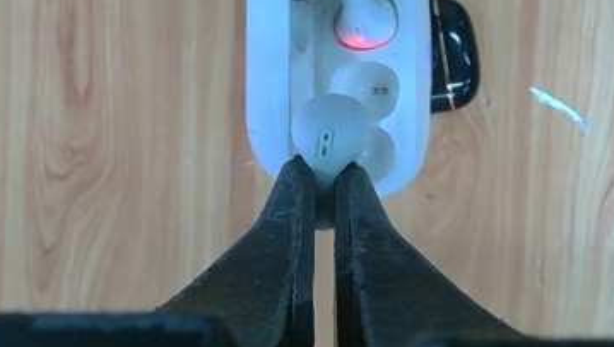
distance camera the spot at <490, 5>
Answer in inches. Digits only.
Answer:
13.6
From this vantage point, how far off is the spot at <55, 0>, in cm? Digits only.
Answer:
39.8
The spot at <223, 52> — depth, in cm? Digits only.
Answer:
37.8
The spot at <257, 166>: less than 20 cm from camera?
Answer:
No.
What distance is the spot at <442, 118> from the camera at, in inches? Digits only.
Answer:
14.0
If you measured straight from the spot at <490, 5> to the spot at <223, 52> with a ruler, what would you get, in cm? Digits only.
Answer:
13.6
